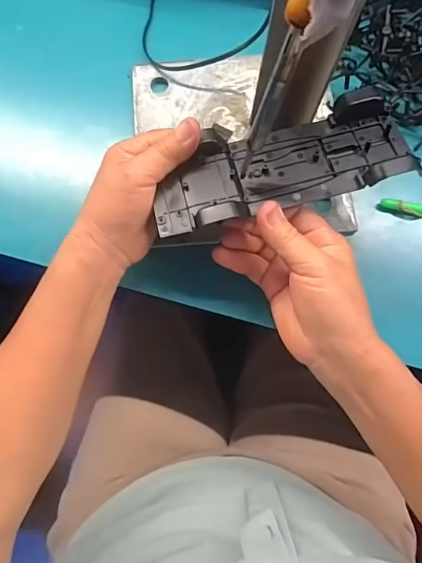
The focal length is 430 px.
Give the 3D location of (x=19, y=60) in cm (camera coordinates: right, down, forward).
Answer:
(-20.2, -23.3, 41.9)

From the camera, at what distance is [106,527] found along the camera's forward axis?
43.8cm

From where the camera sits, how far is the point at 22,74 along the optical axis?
0.41m

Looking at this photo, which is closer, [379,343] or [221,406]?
[379,343]

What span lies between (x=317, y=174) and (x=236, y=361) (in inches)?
14.33

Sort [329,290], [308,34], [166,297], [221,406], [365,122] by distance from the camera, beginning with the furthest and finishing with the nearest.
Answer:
[221,406], [166,297], [365,122], [329,290], [308,34]

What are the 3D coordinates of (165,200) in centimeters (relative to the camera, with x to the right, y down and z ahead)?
(-3.4, -6.2, 30.8)

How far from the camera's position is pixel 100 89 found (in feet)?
1.36

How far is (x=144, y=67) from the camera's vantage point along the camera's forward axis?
1.334 feet

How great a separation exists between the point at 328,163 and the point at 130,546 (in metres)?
0.36

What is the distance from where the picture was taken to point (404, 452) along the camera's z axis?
0.31m

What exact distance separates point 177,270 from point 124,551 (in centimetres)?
24.3

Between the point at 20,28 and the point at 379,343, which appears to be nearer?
the point at 379,343

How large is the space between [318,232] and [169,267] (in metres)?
0.13

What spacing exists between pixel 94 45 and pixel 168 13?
0.09 m

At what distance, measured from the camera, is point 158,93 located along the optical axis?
405mm

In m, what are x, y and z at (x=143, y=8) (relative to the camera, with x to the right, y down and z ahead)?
(-0.074, -0.299, 0.431)

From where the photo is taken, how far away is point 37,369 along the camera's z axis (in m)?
0.30

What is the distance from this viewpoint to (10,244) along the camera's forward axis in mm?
374

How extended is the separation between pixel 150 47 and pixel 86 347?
0.31 metres

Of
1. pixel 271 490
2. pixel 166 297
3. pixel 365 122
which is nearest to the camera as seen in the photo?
pixel 365 122

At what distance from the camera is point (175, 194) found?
0.31 metres

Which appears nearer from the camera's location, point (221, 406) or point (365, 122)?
point (365, 122)
